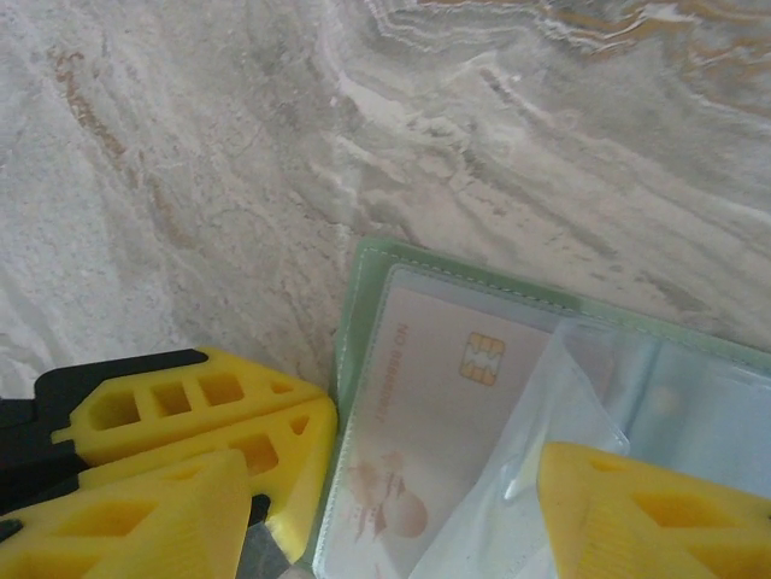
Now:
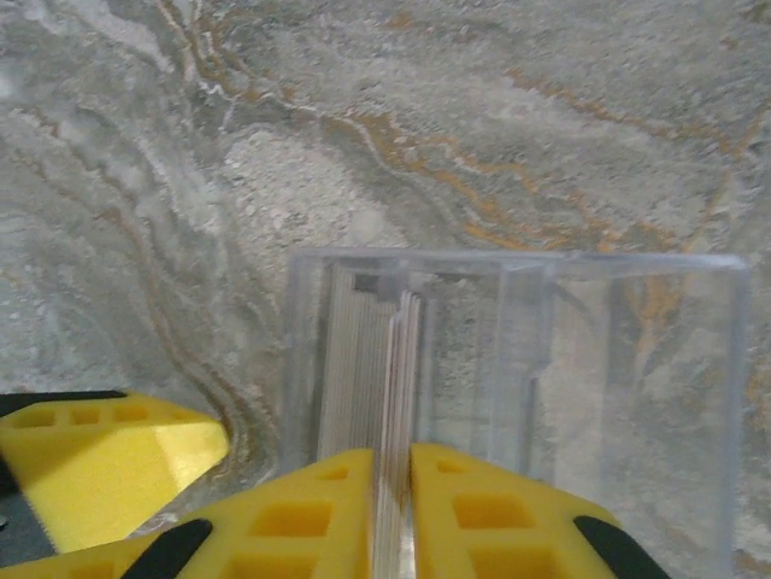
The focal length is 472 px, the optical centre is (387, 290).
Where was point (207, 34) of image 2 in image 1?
out of view
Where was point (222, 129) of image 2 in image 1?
out of view
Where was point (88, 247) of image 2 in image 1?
out of view
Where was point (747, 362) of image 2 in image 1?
out of view
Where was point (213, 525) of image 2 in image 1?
on the gripper
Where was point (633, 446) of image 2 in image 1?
out of view
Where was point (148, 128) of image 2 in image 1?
out of view
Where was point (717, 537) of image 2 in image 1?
out of view
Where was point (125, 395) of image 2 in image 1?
moved
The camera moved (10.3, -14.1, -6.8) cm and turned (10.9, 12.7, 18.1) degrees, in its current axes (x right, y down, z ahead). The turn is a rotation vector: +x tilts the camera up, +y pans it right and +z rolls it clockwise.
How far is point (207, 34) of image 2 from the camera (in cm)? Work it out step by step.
Match in image 1: out of view, so can't triangulate
Depth: about 18.9 cm
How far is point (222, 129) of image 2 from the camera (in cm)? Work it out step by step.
Match in image 1: out of view, so can't triangulate
Depth: about 18.6 cm
